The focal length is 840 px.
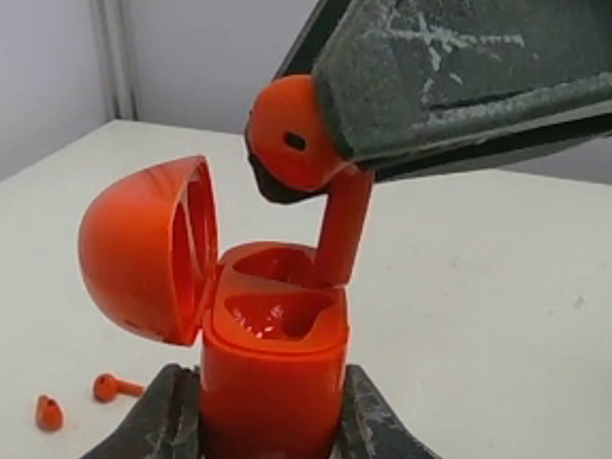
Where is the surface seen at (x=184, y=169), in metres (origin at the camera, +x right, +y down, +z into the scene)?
(-0.019, -0.009, 0.128)

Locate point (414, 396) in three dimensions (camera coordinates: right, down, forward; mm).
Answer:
(62, 97, 482)

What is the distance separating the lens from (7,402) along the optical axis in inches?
19.16

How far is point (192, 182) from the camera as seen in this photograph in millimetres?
129

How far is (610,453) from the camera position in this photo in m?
0.43

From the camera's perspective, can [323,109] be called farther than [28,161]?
No

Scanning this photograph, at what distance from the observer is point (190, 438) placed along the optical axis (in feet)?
0.35

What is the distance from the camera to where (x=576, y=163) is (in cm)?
77.4

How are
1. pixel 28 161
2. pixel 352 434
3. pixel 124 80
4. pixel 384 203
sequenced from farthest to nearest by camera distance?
pixel 124 80 > pixel 28 161 > pixel 384 203 > pixel 352 434

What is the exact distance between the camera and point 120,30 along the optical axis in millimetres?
917

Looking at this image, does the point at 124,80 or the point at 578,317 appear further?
the point at 124,80

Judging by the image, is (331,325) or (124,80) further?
(124,80)

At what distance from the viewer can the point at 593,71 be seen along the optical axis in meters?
0.12

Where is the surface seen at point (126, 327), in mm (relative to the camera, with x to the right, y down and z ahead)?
(-25, 14, 115)

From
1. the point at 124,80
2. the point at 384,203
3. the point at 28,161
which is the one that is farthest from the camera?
the point at 124,80

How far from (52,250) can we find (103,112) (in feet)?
1.05

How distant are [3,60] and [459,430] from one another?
0.57 meters

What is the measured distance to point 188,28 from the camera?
2.905 ft

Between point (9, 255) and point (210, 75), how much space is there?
0.33 metres

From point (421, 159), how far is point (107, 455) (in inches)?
2.48

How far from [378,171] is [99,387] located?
39.6 cm

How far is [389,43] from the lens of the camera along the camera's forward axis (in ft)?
0.37
